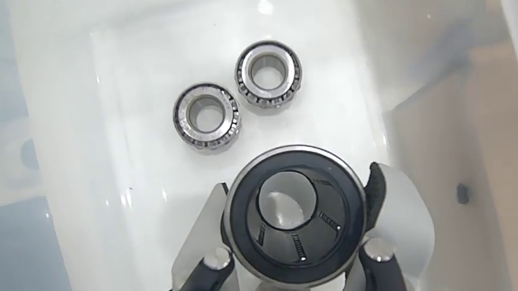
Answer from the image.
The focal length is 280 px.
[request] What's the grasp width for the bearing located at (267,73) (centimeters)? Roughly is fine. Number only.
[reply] 4
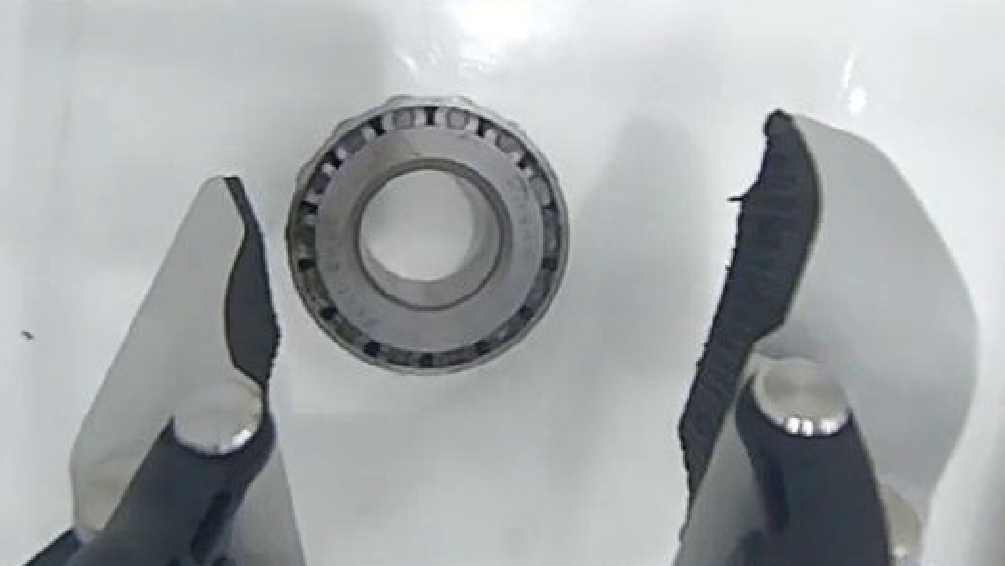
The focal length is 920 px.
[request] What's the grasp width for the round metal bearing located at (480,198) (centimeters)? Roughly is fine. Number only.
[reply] 4
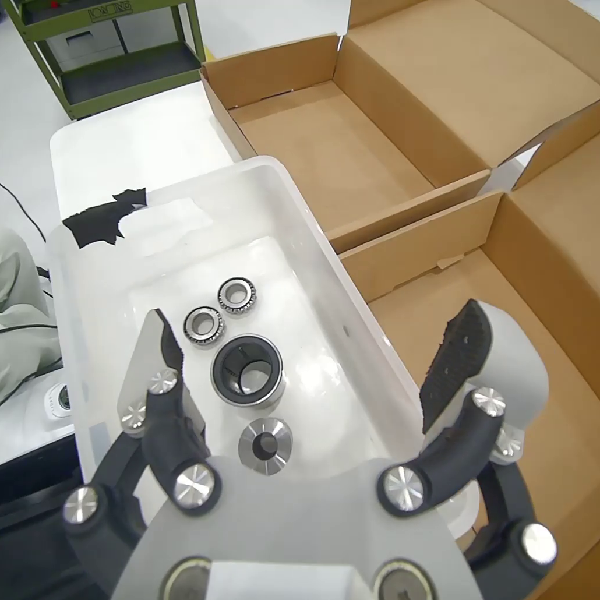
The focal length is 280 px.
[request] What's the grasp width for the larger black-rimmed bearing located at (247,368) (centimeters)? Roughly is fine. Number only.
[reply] 5
